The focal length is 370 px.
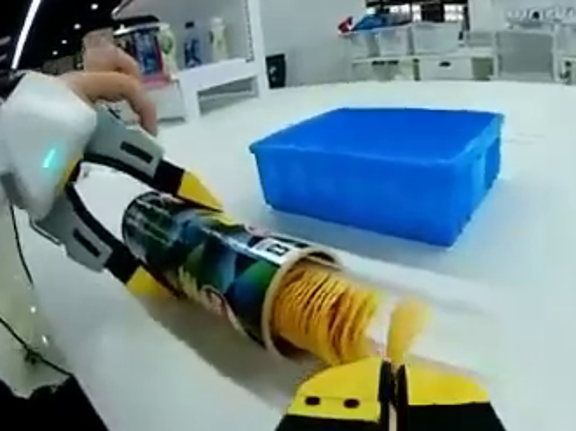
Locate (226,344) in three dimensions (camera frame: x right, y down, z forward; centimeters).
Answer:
(-4.5, 8.5, 23.5)

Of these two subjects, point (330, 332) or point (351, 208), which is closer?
point (330, 332)

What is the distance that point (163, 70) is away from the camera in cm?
121.6

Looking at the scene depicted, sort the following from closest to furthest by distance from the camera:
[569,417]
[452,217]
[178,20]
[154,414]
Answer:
[569,417] < [154,414] < [452,217] < [178,20]

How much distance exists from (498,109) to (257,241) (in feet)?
2.142

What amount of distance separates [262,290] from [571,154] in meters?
0.447

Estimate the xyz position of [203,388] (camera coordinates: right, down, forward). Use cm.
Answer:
(-5.7, 10.3, 20.3)

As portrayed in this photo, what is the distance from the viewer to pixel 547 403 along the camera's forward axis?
130mm

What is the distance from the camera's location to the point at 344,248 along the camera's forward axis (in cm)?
31.2

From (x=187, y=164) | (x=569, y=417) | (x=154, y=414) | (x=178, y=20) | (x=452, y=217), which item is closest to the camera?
(x=569, y=417)

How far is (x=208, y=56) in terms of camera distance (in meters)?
1.404

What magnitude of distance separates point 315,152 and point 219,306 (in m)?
0.167

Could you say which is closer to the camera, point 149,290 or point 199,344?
point 199,344

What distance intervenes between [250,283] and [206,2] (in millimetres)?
1477

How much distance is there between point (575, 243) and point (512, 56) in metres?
2.262

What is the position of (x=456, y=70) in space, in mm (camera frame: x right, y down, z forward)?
(1116, -1000, 2186)

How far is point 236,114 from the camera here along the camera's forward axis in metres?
1.109

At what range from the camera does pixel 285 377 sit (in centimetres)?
19.9

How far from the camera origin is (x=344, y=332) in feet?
0.547

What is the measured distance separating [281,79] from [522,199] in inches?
103.12

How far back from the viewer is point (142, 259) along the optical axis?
0.289 metres

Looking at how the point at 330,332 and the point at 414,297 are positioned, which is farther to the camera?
the point at 414,297

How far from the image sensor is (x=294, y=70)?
2785 mm
